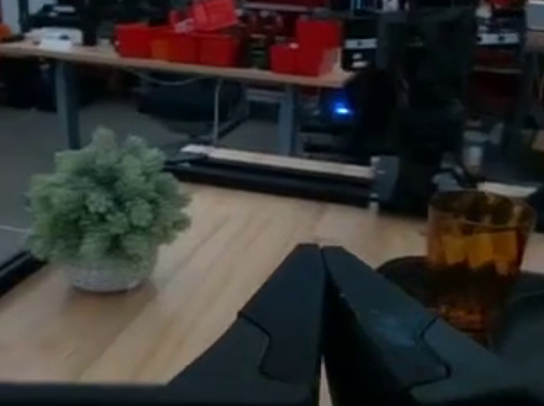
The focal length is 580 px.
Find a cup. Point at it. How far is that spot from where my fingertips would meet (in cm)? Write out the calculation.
Where the fingertips would meet: at (328, 279), depth: about 11.0 cm
Cup: at (462, 300), depth: about 48.8 cm
Ahead = object depth - fingertip depth = 48.8 - 11.0 = 37.8 cm
Right of the fingertips: about 14.9 cm
Down from the fingertips: about 8.3 cm
Straight-line distance = sqrt(ahead^2 + right^2 + down^2) = sqrt(37.8^2 + 14.9^2 + 8.3^2) = 41.5 cm
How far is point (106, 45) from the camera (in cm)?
279.1
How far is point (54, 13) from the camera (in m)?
3.00
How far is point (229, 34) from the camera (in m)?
2.39
